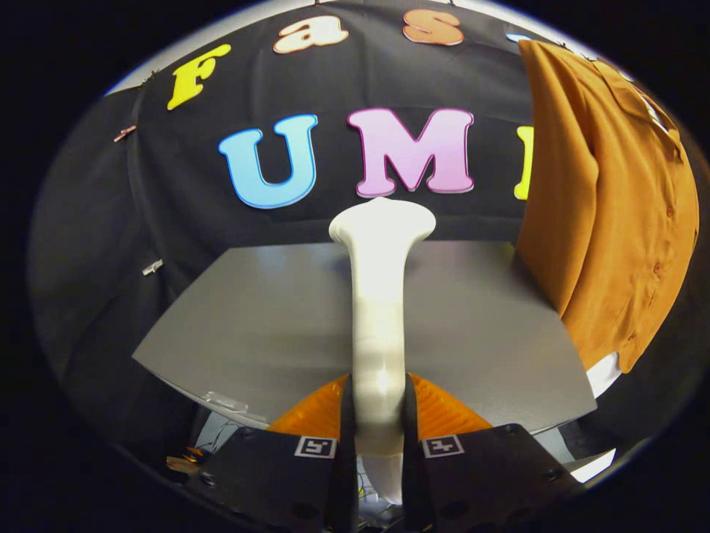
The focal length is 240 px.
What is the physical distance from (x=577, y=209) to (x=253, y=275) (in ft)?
1.352

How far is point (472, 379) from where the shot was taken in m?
0.153

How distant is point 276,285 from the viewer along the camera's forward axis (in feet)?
1.025

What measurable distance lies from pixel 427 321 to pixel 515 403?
0.122 metres

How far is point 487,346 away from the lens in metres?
0.178

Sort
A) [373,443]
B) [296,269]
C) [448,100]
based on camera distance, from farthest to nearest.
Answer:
[448,100]
[296,269]
[373,443]

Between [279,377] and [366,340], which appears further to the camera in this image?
[279,377]

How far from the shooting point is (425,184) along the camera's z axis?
63.9cm

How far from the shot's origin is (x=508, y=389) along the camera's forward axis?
0.135 m

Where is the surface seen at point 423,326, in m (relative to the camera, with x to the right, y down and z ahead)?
(0.064, 0.065, 0.215)

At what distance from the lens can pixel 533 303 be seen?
21.2cm

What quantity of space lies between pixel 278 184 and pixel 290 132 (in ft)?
0.596

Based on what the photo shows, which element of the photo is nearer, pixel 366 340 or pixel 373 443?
pixel 373 443

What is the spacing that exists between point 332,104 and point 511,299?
671mm

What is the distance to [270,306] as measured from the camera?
0.275 meters

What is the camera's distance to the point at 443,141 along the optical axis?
55.6cm

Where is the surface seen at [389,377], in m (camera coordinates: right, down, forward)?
(0.017, 0.067, 0.115)
